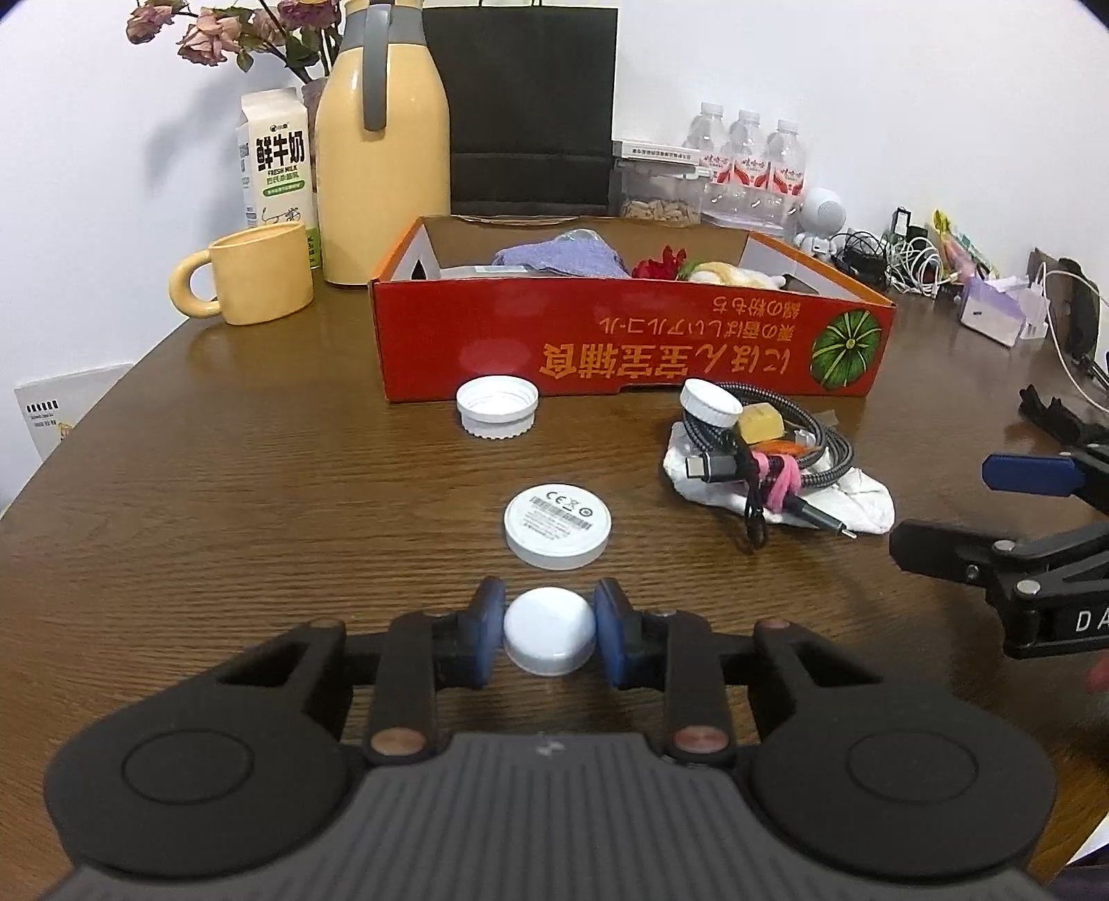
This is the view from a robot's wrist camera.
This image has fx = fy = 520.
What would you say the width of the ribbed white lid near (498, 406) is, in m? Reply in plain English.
A grasp on the ribbed white lid near (498, 406) requires a jaw opening of about 0.039 m.

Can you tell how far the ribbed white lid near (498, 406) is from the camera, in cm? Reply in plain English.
Seen from the camera, the ribbed white lid near (498, 406) lies at a depth of 24.9 cm.

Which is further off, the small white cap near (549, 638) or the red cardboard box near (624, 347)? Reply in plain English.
When the small white cap near (549, 638) and the red cardboard box near (624, 347) are compared by camera distance, the farther is the red cardboard box.

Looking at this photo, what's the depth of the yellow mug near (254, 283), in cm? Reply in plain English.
The camera is separated from the yellow mug near (254, 283) by 37.4 cm.

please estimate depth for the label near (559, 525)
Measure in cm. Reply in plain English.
In this image, the depth of the label near (559, 525) is roughly 19.3 cm.

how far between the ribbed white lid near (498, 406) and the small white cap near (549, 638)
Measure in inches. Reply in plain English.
The distance of the ribbed white lid near (498, 406) from the small white cap near (549, 638) is about 5.3 in.

